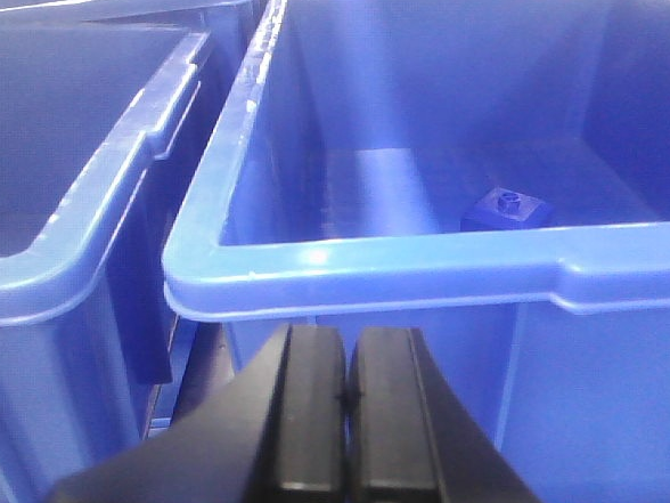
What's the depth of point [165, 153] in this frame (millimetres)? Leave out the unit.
277
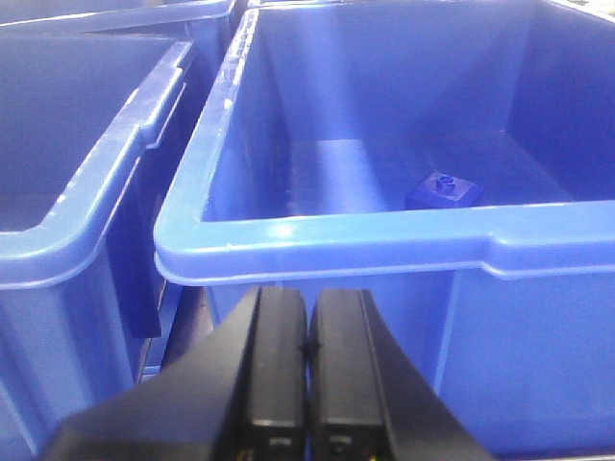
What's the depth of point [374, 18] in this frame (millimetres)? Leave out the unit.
554
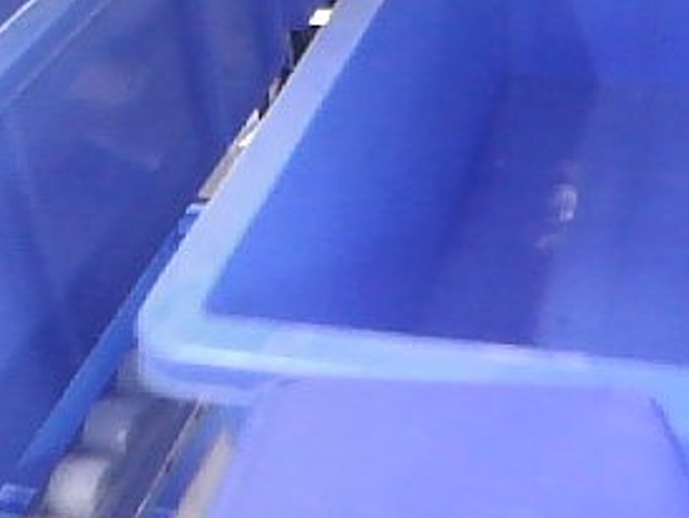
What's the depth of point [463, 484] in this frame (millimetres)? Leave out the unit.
97
